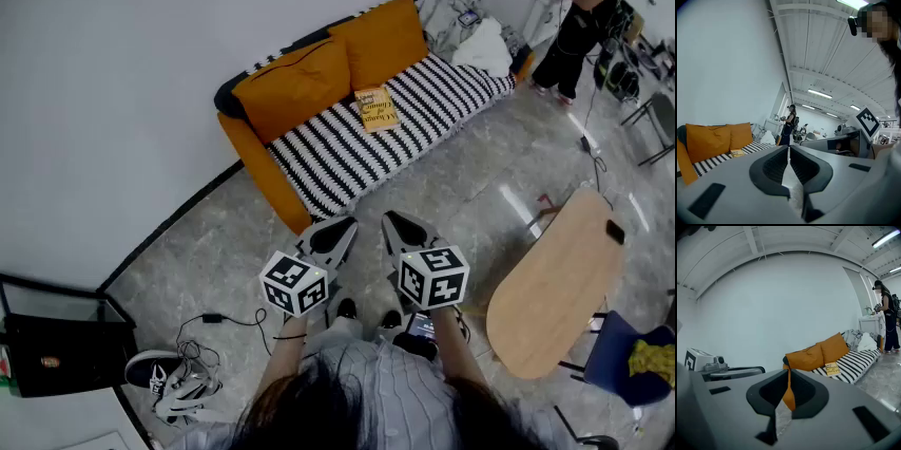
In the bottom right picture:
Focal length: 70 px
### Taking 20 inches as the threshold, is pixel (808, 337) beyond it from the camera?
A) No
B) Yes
B

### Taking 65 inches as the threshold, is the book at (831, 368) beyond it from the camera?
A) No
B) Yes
A

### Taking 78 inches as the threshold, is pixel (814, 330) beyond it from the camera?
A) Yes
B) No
B

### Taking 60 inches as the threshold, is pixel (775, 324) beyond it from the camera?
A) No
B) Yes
A

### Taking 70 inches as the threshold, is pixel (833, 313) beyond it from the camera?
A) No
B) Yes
A

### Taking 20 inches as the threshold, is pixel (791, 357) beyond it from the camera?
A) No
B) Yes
B

